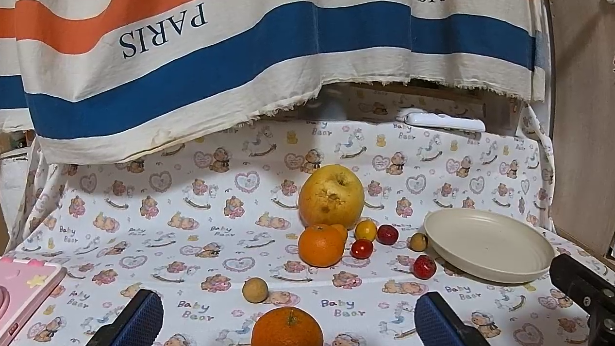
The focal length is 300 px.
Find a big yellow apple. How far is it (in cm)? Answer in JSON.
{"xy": [332, 194], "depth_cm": 36.6}
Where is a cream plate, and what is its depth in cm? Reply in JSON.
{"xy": [491, 246], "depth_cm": 33.5}
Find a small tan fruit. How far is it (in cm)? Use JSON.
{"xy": [254, 290], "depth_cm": 25.7}
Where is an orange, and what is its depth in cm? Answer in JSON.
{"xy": [287, 338], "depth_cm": 17.6}
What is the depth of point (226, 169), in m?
0.43
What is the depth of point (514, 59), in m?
0.32
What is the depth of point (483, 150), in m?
0.43
